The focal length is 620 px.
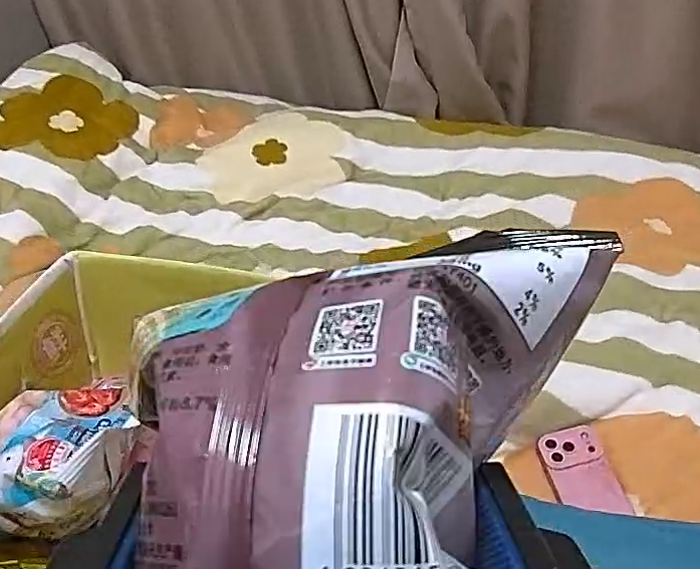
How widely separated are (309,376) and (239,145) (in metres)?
1.102

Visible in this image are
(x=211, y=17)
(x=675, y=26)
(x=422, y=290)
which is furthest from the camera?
(x=211, y=17)

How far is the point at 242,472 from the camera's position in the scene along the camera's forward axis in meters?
0.090

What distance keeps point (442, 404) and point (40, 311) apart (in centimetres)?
36.2

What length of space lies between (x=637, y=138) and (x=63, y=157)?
118.4 centimetres

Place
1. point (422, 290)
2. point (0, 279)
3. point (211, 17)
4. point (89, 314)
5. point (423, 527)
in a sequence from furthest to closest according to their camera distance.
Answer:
point (211, 17)
point (0, 279)
point (89, 314)
point (422, 290)
point (423, 527)

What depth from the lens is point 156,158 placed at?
1158 millimetres

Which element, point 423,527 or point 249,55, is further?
point 249,55

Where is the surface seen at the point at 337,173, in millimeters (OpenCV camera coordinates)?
(-20, -199, 1088)

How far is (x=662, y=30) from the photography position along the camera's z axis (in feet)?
3.535

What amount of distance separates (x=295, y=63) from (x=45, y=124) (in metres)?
0.595

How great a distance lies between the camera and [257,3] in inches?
52.26

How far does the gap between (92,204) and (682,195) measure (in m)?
1.050

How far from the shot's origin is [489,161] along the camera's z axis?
1.086m

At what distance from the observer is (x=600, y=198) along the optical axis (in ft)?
3.209

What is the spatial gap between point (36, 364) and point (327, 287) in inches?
13.32

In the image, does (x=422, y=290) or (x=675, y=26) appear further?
(x=675, y=26)

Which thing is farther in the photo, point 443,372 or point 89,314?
point 89,314

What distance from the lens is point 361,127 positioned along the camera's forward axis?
1177mm

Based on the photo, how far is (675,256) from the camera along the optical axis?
860 millimetres

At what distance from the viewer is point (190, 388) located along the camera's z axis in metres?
0.103

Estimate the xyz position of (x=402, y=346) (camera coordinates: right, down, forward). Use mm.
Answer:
(8, 10, 97)

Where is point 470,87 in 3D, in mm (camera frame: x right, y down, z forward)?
(257, -416, 1238)
